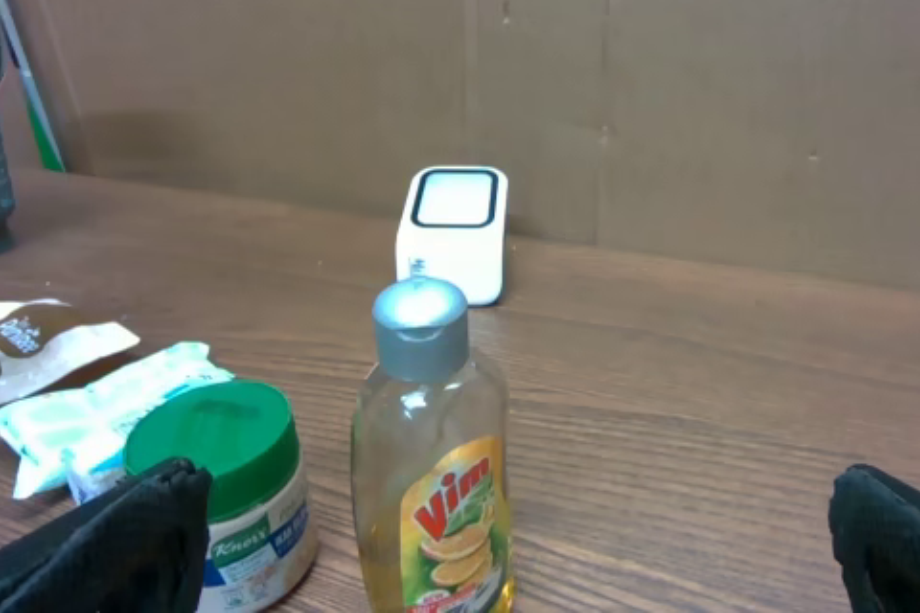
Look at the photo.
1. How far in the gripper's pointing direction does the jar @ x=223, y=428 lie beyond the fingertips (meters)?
Something like 0.137 meters.
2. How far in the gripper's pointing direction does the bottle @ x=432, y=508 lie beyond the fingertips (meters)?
Something like 0.087 meters.
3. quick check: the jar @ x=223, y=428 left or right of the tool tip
I'm going with left.
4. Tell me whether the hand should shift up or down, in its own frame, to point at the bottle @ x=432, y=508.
The gripper should go down.
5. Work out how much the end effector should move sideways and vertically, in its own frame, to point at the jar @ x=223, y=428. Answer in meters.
Shift 0.133 meters to the left and 0.100 meters down.
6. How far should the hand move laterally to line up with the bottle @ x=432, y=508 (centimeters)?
Just about 3.6 centimeters to the left.
